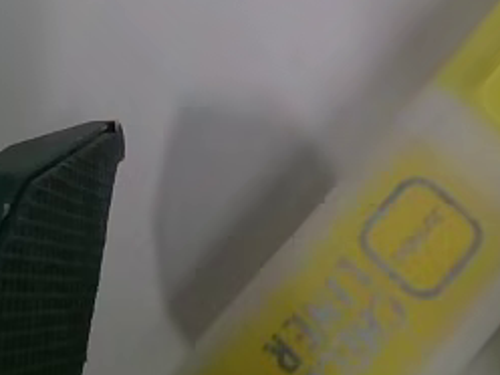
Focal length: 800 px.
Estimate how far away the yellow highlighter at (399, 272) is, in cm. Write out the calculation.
Physical span: about 2.3 cm
Edges: (322, 206), (483, 344)
Span in the image = sqrt((483 - 322)^2 + (344 - 206)^2) = 212 px
Depth = focal length * physical span / span in the image = 800 * 2.3 / 212 = 8.7 cm
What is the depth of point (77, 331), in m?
0.079
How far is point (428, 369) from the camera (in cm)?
8.3
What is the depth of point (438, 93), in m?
0.094
